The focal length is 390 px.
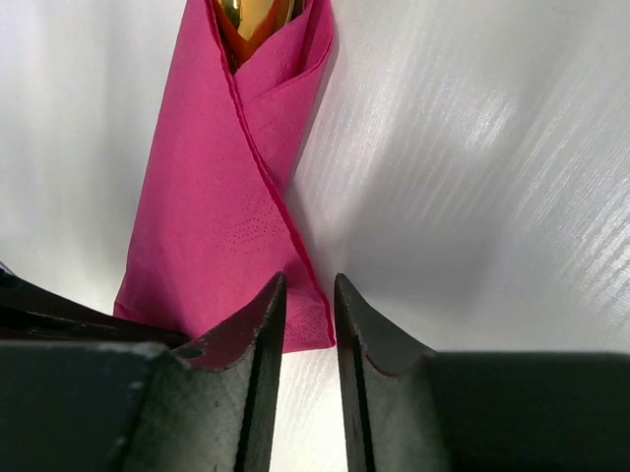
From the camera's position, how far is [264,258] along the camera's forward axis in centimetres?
15.6

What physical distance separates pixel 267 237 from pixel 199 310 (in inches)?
2.18

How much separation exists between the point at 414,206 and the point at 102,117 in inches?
6.37

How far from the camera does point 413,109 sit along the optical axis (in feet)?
0.389

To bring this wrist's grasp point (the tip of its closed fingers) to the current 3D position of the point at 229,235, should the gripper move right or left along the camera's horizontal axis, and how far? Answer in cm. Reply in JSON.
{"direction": "left", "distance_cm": 3.3}

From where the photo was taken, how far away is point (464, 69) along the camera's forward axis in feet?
0.356

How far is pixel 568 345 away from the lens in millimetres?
117

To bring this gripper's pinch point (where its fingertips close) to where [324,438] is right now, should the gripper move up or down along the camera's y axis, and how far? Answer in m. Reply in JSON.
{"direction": "down", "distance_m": 0.079}

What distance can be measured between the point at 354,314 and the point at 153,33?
0.144 m

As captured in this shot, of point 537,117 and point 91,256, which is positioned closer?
point 537,117

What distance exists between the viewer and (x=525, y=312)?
120mm

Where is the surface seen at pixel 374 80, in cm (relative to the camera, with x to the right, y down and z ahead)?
(1.8, -4.9, 12.2)

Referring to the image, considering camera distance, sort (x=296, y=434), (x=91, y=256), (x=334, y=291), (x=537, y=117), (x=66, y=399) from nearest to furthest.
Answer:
(x=66, y=399)
(x=537, y=117)
(x=334, y=291)
(x=296, y=434)
(x=91, y=256)

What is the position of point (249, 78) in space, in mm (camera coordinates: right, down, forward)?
(-23, -54, 131)

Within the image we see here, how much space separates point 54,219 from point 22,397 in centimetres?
26.0

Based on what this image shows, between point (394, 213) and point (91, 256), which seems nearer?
point (394, 213)

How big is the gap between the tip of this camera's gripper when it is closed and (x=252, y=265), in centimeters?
2.6

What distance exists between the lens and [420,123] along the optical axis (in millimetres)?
119

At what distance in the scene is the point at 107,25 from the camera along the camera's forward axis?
0.563 feet

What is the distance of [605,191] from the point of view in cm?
10.1

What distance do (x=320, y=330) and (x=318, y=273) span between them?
24mm

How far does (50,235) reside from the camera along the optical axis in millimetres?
254

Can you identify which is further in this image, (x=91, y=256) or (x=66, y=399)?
(x=91, y=256)

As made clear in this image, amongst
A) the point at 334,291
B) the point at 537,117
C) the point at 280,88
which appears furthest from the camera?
the point at 334,291

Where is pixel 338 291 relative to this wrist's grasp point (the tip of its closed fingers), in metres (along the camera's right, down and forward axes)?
(0.010, 0.002, -0.012)

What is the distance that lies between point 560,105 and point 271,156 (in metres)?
0.090

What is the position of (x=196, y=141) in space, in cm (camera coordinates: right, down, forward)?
(-4.6, -3.6, 14.8)
